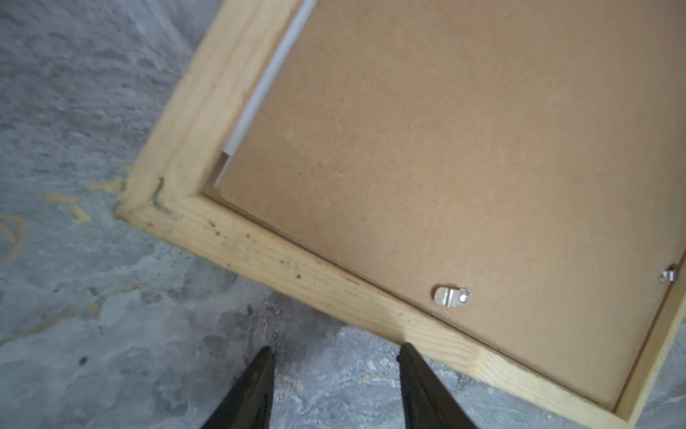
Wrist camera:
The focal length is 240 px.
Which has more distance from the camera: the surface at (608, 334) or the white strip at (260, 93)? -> surface at (608, 334)
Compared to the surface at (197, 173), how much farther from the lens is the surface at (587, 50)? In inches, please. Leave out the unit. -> 2.1
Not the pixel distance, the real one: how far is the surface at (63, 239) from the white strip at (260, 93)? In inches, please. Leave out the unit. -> 2.9
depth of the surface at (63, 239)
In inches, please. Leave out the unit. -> 2.9
